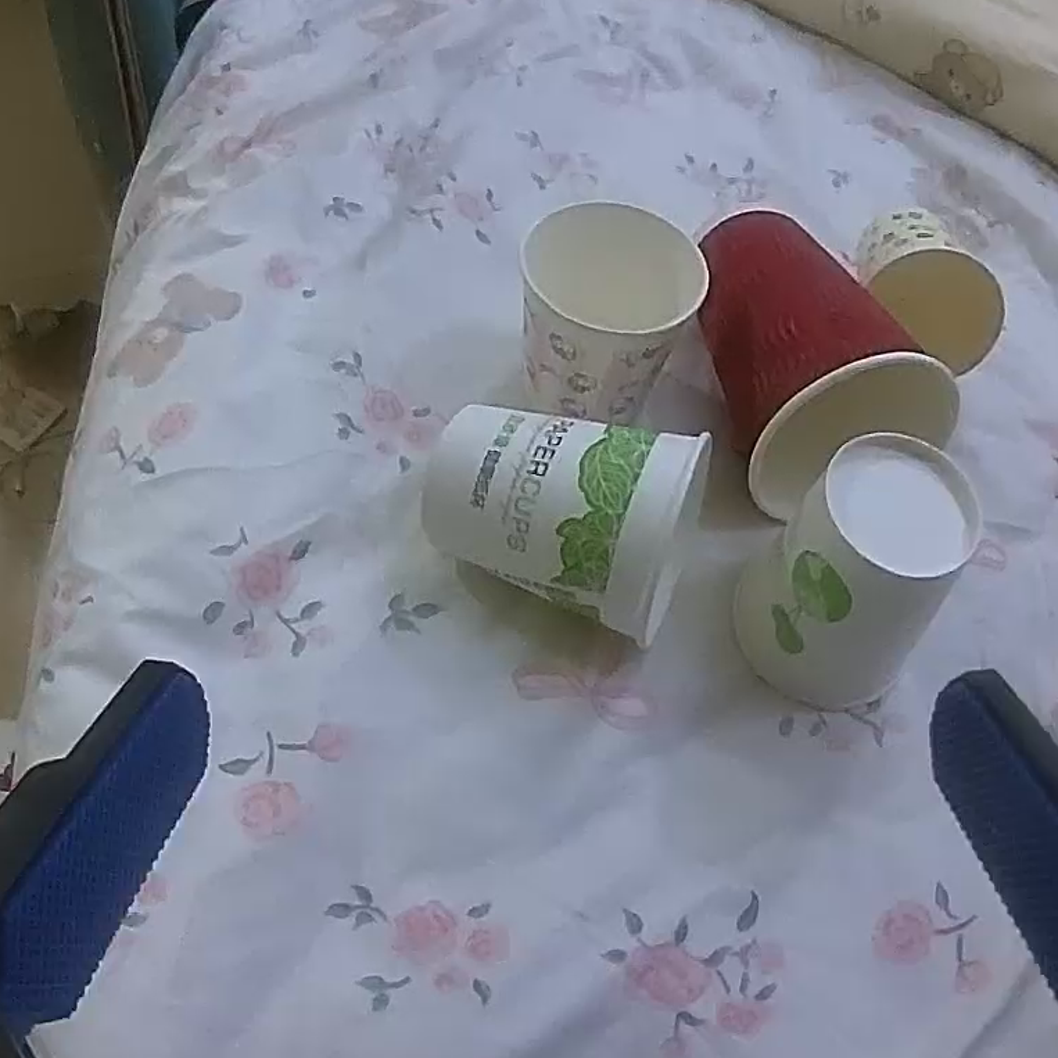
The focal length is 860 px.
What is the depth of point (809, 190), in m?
0.482
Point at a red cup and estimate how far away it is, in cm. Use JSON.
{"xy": [806, 358], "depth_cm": 28.9}
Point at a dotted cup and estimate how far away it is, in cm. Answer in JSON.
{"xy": [931, 289], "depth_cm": 35.3}
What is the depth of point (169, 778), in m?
0.093
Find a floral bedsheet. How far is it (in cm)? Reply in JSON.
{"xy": [508, 926], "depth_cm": 21.8}
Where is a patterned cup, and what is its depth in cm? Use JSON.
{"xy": [605, 309], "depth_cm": 29.8}
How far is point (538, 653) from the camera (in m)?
0.280
